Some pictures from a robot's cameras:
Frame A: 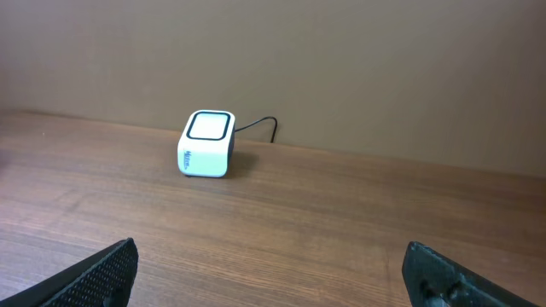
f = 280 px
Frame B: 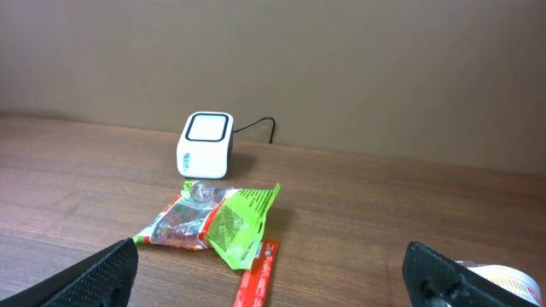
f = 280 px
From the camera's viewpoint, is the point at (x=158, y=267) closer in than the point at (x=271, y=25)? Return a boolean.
True
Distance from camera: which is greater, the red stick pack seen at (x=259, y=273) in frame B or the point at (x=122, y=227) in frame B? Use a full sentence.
Of the red stick pack seen at (x=259, y=273) in frame B and the point at (x=122, y=227) in frame B, the one farther from the camera is the point at (x=122, y=227) in frame B.
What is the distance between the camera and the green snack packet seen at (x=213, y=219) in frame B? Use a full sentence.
From where the picture was taken, the green snack packet seen at (x=213, y=219) in frame B is about 33.1 cm away.
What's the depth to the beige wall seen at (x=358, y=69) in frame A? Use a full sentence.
Relative to the camera, the beige wall seen at (x=358, y=69) in frame A sits at a depth of 54.6 cm.
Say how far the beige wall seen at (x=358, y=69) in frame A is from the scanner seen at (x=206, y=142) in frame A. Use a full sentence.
The distance from the beige wall seen at (x=358, y=69) in frame A to the scanner seen at (x=206, y=142) in frame A is 32.8 cm.
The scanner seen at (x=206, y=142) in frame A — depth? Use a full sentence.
Looking through the camera, the scanner seen at (x=206, y=142) in frame A is about 48.1 cm away.
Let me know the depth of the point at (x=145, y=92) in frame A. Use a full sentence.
Seen from the camera, the point at (x=145, y=92) in frame A lies at a depth of 66.8 cm.
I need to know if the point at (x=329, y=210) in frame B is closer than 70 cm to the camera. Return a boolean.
True
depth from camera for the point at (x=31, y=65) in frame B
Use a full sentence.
The picture puts the point at (x=31, y=65) in frame B at a depth of 69.3 cm.
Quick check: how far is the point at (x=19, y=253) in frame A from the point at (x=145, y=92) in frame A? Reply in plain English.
Straight-line distance, the point at (x=19, y=253) in frame A to the point at (x=145, y=92) in frame A: 43.6 cm.
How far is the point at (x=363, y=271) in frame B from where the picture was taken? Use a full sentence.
The picture puts the point at (x=363, y=271) in frame B at a depth of 31.9 cm.
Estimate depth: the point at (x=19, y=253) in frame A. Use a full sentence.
From where the picture was taken, the point at (x=19, y=253) in frame A is about 32.0 cm away.
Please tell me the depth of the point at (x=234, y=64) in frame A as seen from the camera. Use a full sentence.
Along the camera's viewing axis, the point at (x=234, y=64) in frame A is 59.3 cm out.
